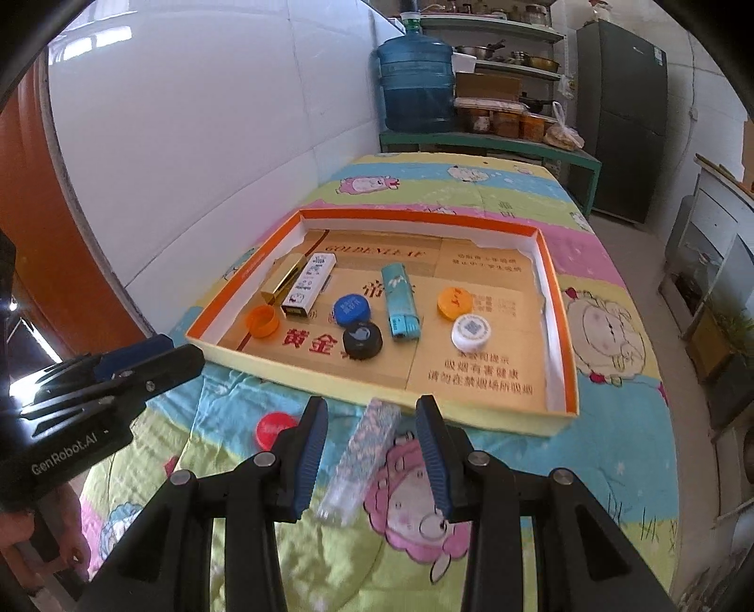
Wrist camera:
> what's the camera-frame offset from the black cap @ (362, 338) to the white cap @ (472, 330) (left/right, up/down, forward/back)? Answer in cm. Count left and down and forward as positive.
[-8.2, -0.6, -0.9]
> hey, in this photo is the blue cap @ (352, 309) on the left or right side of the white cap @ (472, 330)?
left
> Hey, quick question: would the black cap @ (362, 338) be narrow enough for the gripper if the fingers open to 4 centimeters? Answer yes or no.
yes
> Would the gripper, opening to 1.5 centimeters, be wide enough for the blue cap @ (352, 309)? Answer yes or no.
no
